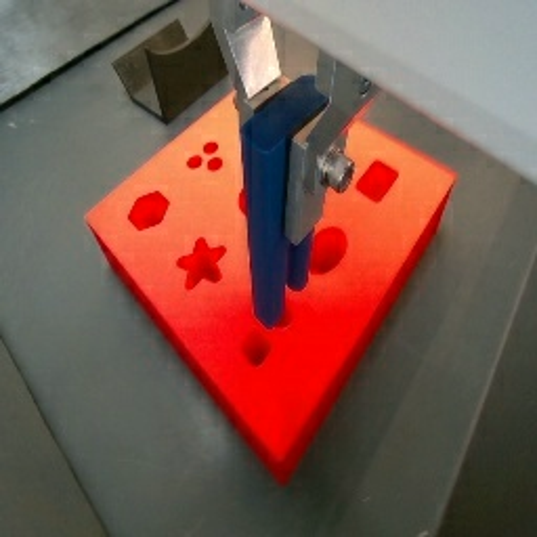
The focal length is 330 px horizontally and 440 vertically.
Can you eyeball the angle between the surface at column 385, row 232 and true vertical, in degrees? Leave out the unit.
90

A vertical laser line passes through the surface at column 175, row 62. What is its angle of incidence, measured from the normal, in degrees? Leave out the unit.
90

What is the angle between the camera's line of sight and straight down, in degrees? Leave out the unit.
38

